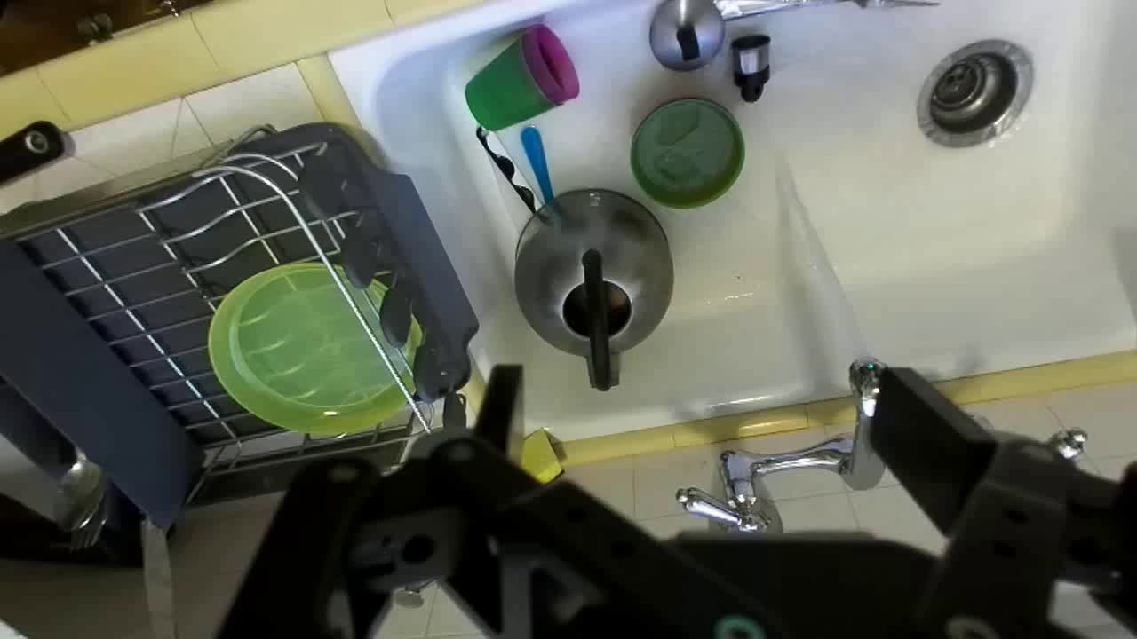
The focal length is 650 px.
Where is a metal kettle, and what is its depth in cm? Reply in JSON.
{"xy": [593, 273], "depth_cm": 63.0}
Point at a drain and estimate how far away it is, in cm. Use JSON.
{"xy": [977, 85], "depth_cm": 67.8}
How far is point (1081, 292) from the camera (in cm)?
70.1
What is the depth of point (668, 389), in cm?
78.8
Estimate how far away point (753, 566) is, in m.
0.089
